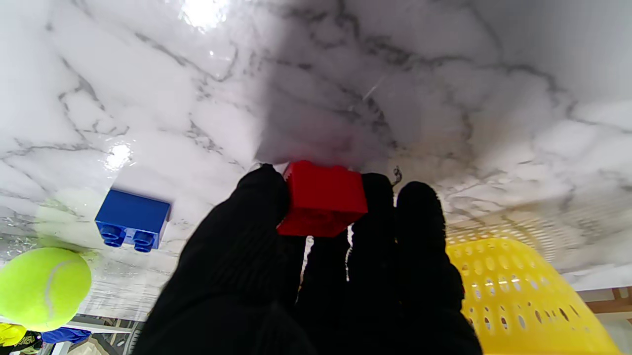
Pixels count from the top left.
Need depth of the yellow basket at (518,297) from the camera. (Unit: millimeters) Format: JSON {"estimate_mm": 136}
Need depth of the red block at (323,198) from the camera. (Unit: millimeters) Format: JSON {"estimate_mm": 108}
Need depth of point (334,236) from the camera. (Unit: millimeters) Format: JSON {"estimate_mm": 131}
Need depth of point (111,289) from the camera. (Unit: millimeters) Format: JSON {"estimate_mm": 417}
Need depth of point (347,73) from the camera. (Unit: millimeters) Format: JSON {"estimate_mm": 82}
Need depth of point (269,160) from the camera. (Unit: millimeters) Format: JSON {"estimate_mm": 120}
